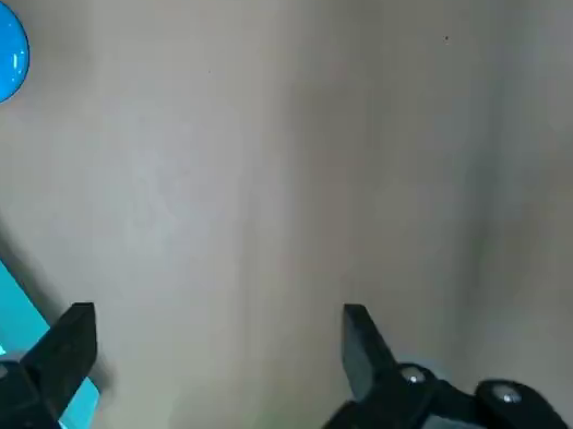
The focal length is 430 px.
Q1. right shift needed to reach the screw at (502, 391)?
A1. yep

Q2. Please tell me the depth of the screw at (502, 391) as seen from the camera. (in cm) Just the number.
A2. 8.9

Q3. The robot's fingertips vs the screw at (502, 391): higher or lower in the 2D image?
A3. higher

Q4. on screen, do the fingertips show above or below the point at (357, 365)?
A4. above

